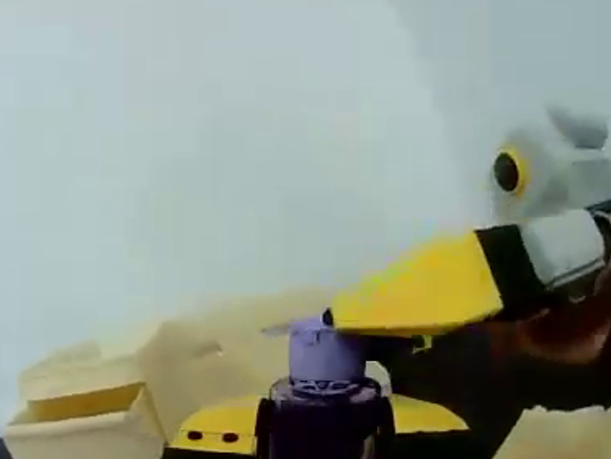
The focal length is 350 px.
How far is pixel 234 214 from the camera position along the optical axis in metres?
0.52

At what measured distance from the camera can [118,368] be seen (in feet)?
0.79

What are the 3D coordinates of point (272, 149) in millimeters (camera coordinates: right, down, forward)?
(-55, -130, 552)

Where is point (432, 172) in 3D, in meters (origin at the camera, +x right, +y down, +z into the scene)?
(0.242, -0.111, 0.628)

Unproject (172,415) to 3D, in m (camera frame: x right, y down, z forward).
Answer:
(-0.128, 0.175, 0.277)

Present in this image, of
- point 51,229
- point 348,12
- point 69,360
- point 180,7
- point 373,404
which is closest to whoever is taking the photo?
point 373,404

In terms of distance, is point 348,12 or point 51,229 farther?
point 348,12

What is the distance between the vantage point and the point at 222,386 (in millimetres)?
386

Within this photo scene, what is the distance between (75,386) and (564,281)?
1.107ft

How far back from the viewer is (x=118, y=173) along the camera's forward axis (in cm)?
48.0

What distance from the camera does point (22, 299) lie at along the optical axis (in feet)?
1.34

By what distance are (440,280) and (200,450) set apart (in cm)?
8.3

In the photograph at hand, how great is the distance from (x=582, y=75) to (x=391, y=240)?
42.5 cm

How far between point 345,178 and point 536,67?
37.6 cm

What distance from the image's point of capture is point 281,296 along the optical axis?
484 mm

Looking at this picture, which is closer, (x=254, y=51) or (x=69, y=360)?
(x=69, y=360)

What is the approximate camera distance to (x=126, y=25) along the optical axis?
51.0cm

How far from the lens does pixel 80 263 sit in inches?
17.61

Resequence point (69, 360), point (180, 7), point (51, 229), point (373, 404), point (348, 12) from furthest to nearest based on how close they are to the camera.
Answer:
1. point (348, 12)
2. point (180, 7)
3. point (51, 229)
4. point (69, 360)
5. point (373, 404)

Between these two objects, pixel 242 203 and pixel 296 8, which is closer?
pixel 242 203

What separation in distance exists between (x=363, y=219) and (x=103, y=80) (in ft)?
1.70

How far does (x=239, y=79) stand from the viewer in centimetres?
55.3

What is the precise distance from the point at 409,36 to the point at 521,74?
0.30m
